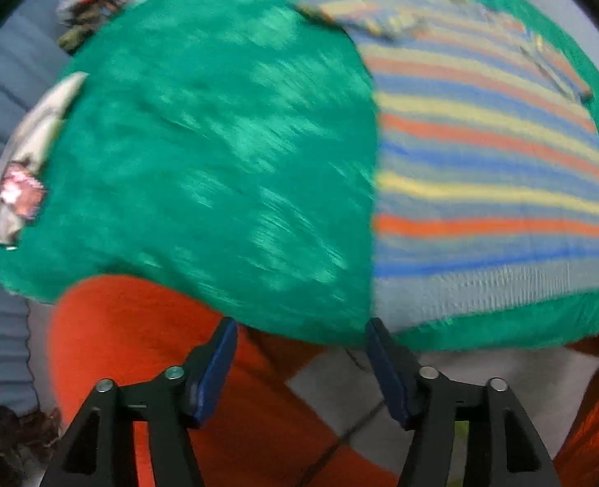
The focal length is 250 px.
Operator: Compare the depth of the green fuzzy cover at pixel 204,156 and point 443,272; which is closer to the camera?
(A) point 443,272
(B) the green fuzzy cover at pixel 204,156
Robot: (A)
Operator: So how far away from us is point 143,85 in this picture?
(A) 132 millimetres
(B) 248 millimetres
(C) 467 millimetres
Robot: (B)
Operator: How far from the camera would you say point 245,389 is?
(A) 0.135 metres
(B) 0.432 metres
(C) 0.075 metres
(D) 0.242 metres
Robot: (A)
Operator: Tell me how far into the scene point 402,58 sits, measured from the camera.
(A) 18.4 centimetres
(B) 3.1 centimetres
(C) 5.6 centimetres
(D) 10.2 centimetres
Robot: (A)
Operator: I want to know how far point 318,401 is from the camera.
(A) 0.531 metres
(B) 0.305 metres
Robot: (A)
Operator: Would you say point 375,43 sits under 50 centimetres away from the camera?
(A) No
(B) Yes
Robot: (B)
